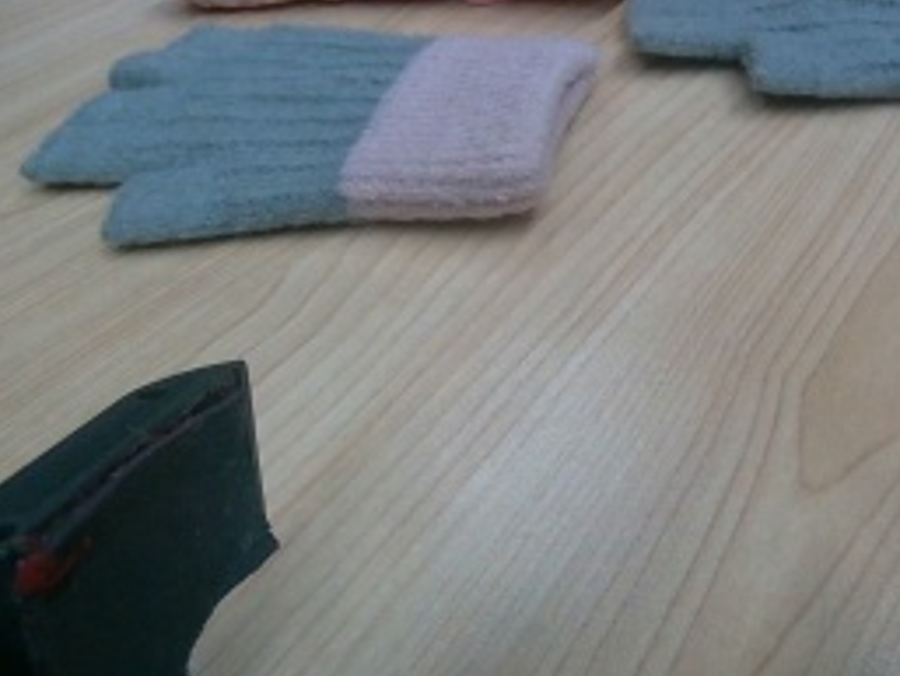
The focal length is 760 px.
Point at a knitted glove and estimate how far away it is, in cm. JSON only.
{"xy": [260, 131], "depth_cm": 21.4}
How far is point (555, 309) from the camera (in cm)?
17.3
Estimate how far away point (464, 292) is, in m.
0.179
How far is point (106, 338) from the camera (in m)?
0.177
